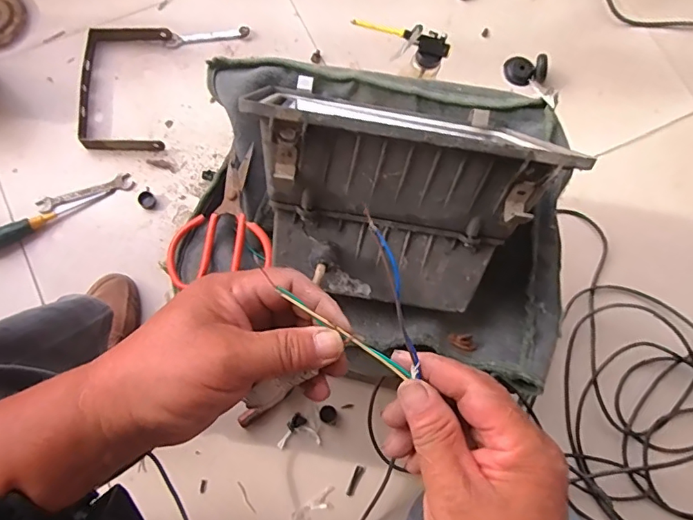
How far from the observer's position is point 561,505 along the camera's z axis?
0.226m

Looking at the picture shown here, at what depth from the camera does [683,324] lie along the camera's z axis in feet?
2.779

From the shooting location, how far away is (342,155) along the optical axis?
38.3 cm

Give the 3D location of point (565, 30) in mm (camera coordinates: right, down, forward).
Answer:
(391, -413, 967)

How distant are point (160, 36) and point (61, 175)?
0.969 feet

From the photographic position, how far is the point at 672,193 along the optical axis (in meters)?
0.939

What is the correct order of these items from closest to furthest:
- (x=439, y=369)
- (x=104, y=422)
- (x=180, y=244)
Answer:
(x=104, y=422) < (x=439, y=369) < (x=180, y=244)

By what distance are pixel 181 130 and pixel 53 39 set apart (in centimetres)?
27.4

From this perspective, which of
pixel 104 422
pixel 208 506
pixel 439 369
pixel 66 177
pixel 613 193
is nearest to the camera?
pixel 104 422

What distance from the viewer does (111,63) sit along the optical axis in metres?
0.852

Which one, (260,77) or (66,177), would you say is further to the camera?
(66,177)

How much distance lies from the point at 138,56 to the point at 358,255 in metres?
0.658

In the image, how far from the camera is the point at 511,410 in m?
0.244

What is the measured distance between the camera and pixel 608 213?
91.8cm

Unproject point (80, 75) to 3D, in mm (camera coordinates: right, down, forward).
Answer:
(-454, -311, 821)

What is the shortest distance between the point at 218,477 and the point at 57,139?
2.004 ft

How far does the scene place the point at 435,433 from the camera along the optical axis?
0.247 metres

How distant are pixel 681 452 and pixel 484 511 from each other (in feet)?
2.422

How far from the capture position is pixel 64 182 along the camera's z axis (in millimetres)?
790

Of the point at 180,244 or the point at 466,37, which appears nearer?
the point at 180,244

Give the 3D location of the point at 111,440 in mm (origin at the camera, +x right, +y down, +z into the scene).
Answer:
(-118, 91, 232)

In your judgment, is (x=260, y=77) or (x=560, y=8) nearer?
(x=260, y=77)

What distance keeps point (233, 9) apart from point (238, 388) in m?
0.853
